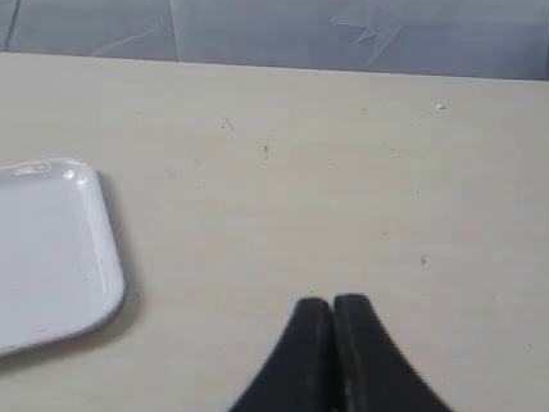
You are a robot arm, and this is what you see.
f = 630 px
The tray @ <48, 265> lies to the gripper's left.
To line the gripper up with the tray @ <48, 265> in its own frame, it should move 17.6 centimetres left and 12.2 centimetres down.
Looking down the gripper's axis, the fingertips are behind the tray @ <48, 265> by 26.0 centimetres.
